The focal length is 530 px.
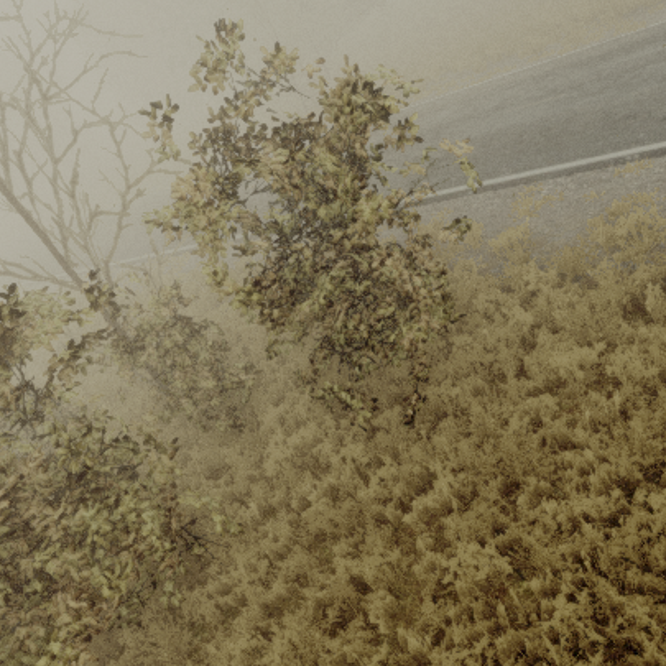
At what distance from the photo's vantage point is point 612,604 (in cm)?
511

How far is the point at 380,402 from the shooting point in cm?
838

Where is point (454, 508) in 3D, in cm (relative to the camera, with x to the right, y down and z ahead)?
(140, 201, 626)

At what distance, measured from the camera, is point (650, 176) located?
9.61m

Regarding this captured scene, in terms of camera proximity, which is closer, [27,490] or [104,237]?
[27,490]

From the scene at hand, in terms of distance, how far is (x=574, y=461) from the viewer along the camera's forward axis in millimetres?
6246

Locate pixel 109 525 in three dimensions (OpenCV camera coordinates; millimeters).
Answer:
(-2596, 2210, 6193)

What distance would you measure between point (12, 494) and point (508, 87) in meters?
16.0

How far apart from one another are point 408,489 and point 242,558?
7.64 feet

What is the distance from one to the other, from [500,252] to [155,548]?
7.60m

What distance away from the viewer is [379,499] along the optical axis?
7370mm

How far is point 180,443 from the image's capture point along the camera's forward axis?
990 centimetres

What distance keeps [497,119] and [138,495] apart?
42.0 feet

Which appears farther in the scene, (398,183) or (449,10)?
(449,10)

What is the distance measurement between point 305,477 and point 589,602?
4.16 m

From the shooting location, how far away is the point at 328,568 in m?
6.94

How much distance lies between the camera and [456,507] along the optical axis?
630 cm

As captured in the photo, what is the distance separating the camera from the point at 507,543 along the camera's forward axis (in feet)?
19.9

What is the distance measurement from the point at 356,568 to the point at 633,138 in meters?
9.74

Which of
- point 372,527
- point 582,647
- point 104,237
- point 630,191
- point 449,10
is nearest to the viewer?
point 582,647

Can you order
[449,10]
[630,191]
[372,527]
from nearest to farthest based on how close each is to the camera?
[372,527] < [630,191] < [449,10]

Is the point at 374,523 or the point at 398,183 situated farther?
the point at 398,183
